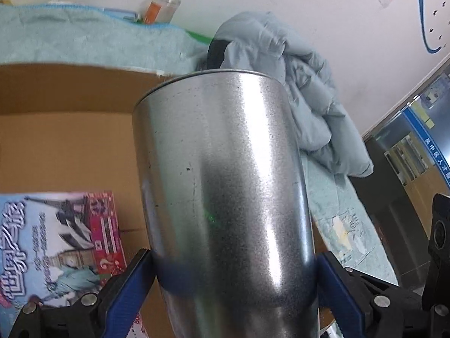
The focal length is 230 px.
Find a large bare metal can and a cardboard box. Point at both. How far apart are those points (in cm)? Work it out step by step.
Large bare metal can: at (228, 218), depth ≈ 8.2 cm
Cardboard box: at (59, 120), depth ≈ 22.0 cm
Gap in the image plane ≈ 23.4 cm
Depth gap = 22.0 - 8.2 = 13.8 cm
Straight-line distance = sqrt(gap in the image plane^2 + depth gap^2) = sqrt(23.4^2 + 13.8^2) = 27.2 cm
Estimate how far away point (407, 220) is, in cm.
184.0
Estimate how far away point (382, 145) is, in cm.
202.4
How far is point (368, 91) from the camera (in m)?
1.404
